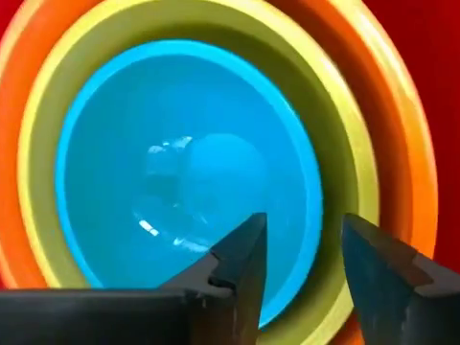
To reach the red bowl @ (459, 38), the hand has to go right.
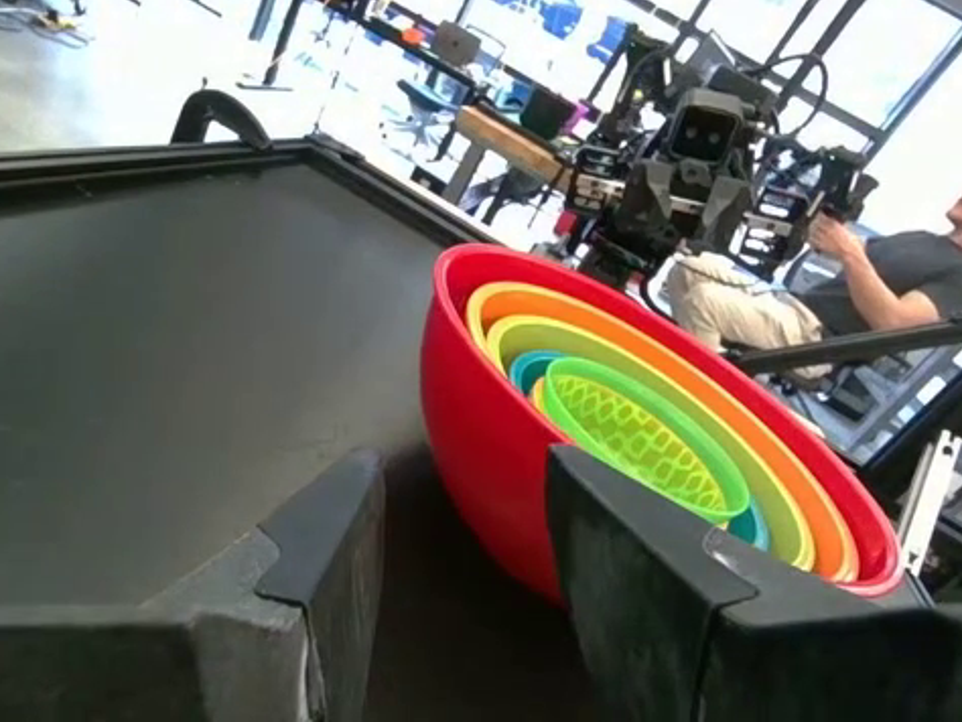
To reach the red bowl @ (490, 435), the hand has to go right.
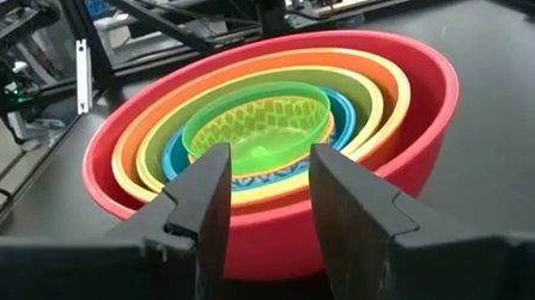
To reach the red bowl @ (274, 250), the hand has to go right.
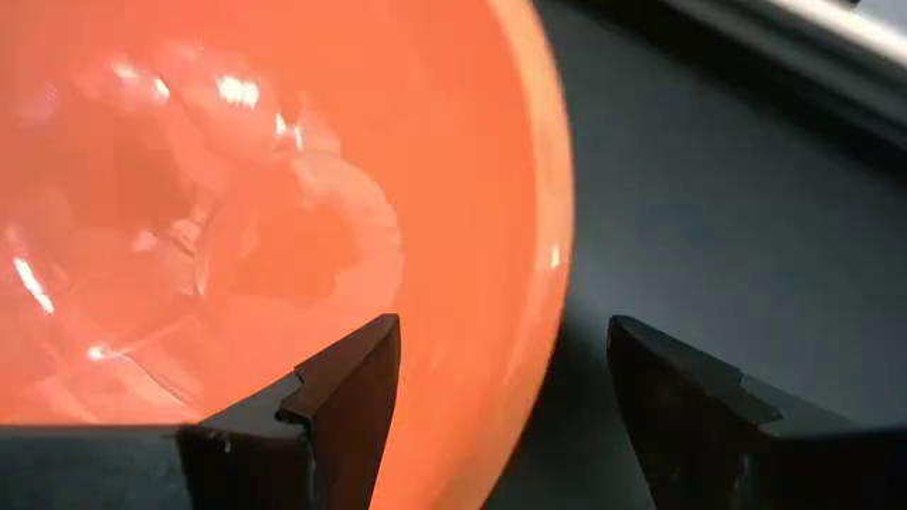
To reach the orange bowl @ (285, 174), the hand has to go left.
